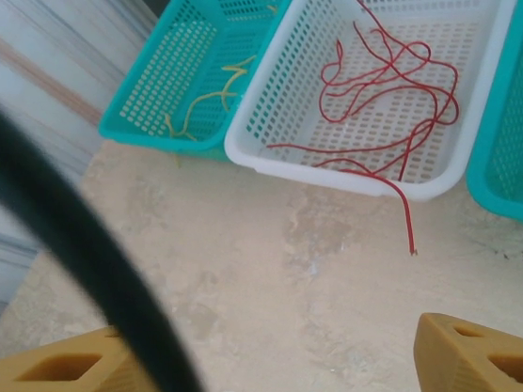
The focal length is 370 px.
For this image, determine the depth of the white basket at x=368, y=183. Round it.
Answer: 0.33 m
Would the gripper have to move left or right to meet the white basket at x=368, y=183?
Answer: Right
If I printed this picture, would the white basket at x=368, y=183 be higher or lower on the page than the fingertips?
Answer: Higher
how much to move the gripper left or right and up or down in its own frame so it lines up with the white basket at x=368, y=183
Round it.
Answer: Right: 0.07 m, down: 0.07 m
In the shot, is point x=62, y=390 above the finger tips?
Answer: No
